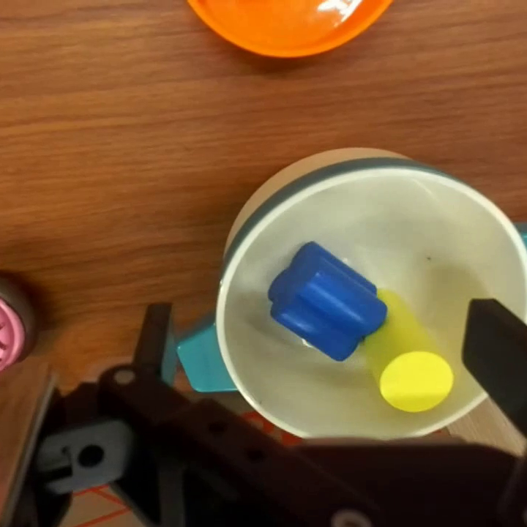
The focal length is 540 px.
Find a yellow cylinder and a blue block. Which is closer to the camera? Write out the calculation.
Yellow cylinder: pixel (412, 372), depth ≈ 21.0 cm
Blue block: pixel (328, 306), depth ≈ 23.3 cm
Compare the depths: 21.0 < 23.3
Answer: yellow cylinder
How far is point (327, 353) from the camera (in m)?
0.24
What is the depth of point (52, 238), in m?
0.27
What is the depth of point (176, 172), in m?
0.25
